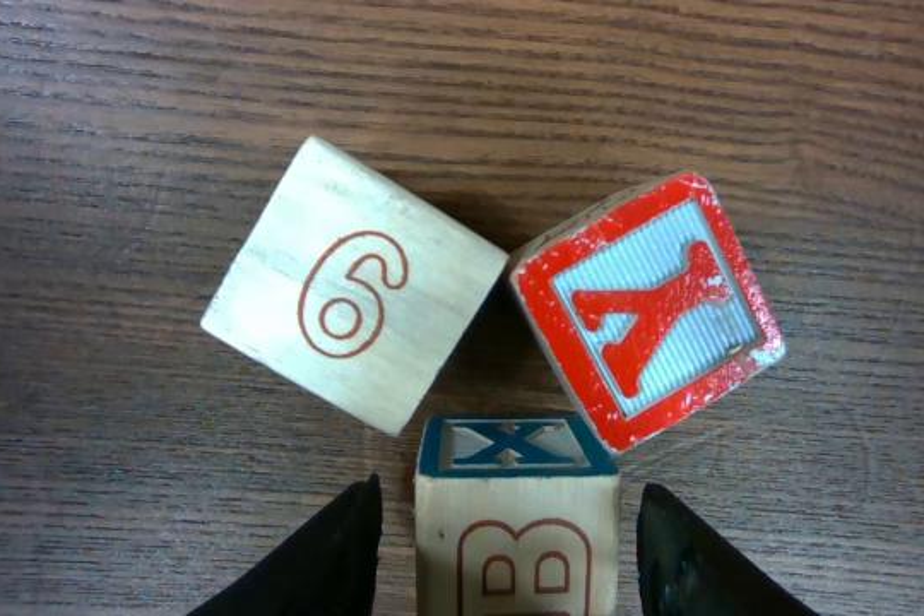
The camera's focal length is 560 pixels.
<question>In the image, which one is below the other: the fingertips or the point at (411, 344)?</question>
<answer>The fingertips</answer>
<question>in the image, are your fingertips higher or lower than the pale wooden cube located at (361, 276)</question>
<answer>Lower</answer>
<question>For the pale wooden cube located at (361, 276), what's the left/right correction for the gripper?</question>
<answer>Left by 1.9 centimetres</answer>
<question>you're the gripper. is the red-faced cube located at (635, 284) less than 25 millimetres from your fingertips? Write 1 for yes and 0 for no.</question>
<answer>0</answer>
